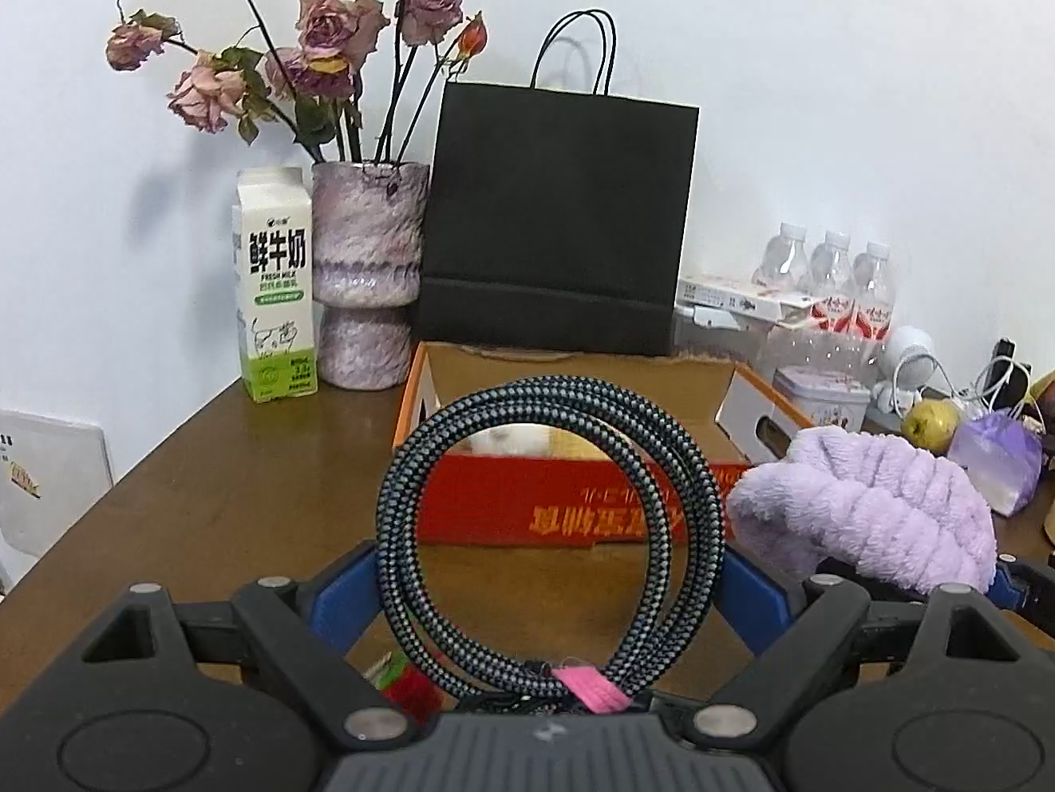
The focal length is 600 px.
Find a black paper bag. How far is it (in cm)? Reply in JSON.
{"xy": [556, 223], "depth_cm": 56.5}
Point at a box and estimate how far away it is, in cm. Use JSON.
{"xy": [524, 503], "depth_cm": 37.7}
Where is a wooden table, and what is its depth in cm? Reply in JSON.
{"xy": [221, 479], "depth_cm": 42.5}
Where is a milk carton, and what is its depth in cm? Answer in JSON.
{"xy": [274, 287], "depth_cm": 53.5}
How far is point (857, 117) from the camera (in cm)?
61.3
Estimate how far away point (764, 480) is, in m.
0.19
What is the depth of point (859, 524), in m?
0.16
